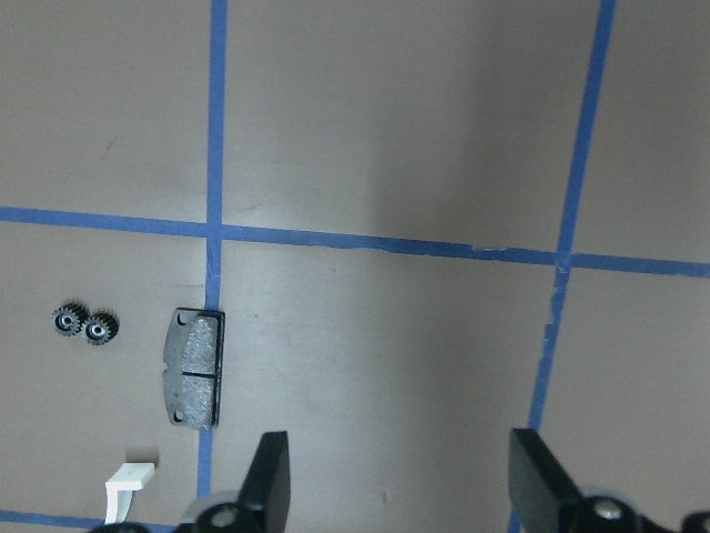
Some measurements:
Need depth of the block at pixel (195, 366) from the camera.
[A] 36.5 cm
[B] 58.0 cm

A

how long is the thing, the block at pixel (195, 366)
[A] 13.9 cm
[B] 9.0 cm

B

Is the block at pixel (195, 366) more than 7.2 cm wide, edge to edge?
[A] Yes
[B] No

B

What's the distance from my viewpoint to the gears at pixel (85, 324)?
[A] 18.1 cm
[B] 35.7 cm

B

